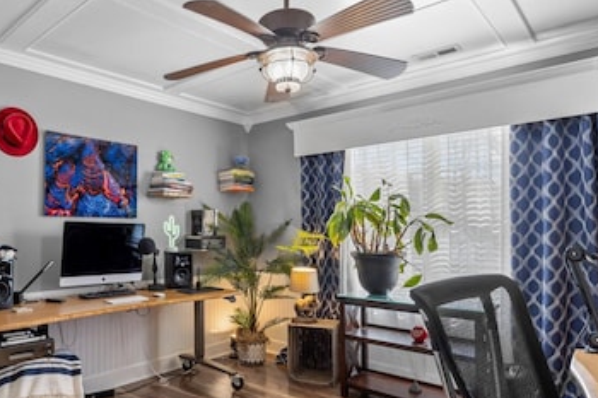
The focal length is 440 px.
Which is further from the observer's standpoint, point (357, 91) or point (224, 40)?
point (357, 91)

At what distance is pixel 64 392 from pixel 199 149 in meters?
2.50

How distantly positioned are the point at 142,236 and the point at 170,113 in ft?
3.98

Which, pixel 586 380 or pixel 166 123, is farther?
pixel 166 123

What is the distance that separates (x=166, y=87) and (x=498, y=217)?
2743 millimetres

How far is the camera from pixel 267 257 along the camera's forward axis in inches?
172

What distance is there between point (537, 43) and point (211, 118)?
2.63 m

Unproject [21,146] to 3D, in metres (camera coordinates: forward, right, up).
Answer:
(2.82, -1.91, 0.36)

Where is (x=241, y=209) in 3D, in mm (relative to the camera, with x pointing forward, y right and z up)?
(4333, -598, -116)

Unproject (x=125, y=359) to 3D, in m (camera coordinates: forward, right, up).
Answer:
(3.28, -1.41, -1.30)

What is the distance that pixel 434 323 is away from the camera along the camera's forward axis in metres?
1.05

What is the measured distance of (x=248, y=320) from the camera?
405 cm

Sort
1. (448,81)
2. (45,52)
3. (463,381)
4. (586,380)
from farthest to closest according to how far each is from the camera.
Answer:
(448,81), (45,52), (586,380), (463,381)

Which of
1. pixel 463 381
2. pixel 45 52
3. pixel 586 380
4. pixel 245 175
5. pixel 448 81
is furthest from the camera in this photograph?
pixel 245 175

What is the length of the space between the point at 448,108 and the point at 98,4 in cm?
245

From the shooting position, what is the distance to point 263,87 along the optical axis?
3917mm

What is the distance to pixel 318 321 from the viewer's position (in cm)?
364

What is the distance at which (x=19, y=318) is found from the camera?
2.17m

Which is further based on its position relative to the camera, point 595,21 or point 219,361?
point 219,361

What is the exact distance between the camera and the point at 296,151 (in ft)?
13.7

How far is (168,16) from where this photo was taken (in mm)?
2535

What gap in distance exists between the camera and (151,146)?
3737 mm

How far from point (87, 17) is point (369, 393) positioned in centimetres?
306
